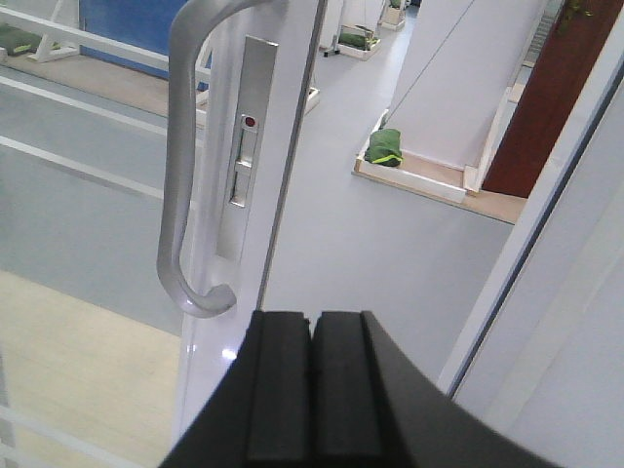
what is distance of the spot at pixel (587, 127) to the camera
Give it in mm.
Around 347 millimeters.
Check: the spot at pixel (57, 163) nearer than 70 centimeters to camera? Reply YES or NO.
YES.
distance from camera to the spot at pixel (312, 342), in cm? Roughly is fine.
12 centimeters or so.
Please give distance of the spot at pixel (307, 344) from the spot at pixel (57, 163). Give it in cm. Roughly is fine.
They're about 46 centimeters apart.
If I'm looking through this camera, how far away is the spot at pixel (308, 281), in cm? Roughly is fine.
That's 183 centimeters.
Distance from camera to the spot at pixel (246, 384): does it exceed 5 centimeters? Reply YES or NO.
YES.
